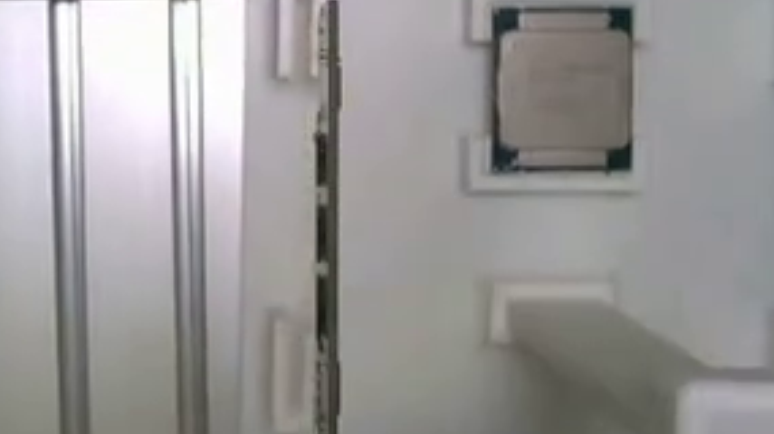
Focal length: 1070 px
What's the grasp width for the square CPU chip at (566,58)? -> Width-wise, the square CPU chip at (566,58) comes in at 4.5 cm.
